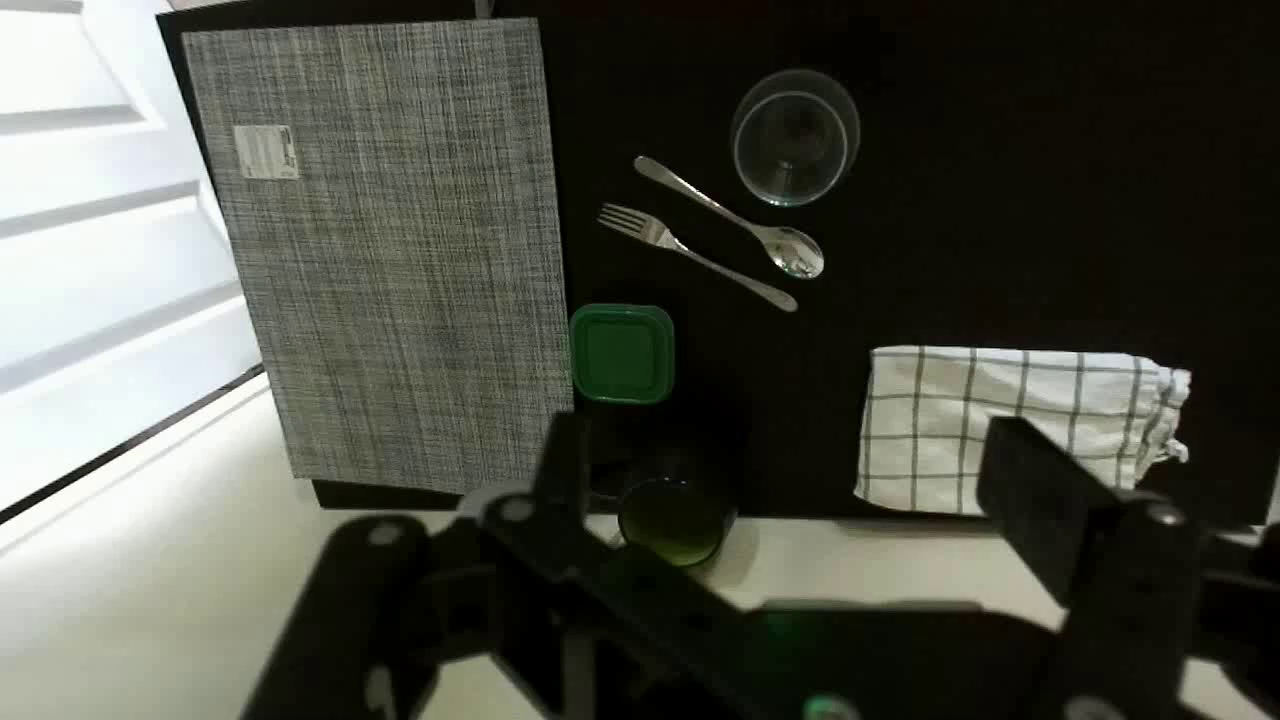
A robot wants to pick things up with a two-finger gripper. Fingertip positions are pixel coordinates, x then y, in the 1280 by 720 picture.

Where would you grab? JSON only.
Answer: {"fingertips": [[730, 125], [864, 138]]}

